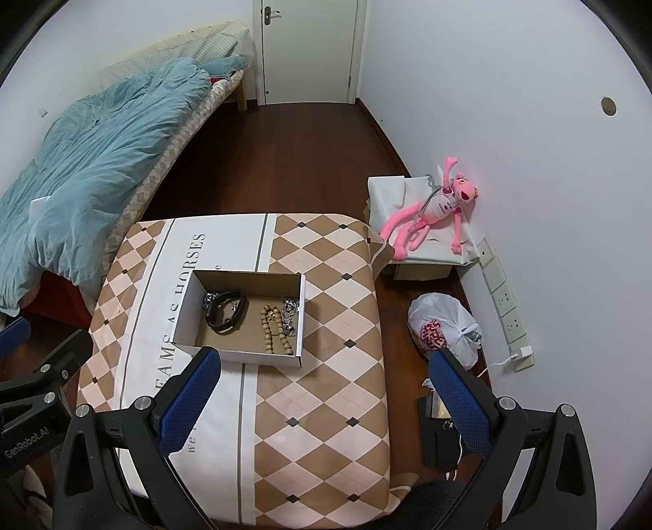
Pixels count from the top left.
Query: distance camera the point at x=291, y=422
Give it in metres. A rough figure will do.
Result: Approx. 0.31 m.
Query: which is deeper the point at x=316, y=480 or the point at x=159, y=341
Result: The point at x=159, y=341.
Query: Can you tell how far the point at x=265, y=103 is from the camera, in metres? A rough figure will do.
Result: Approx. 1.95 m.
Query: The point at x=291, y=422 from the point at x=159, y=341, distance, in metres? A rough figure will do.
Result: Approx. 0.26 m.
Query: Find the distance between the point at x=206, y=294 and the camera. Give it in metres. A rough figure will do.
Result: Approx. 0.40 m.
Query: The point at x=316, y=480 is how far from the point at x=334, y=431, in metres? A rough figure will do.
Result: Approx. 0.08 m.
